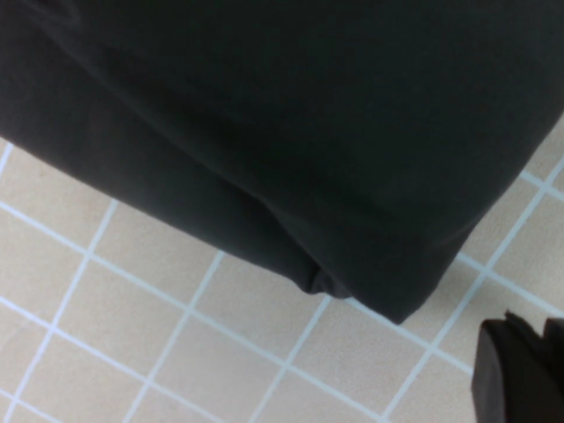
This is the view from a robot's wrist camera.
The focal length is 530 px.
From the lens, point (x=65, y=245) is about 0.235 metres away.
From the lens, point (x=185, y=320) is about 0.233 metres away.
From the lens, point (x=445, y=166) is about 0.194 metres away.
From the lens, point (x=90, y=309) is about 0.239 metres away.
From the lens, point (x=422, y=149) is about 0.194 metres away.
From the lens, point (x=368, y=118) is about 0.196 metres away.
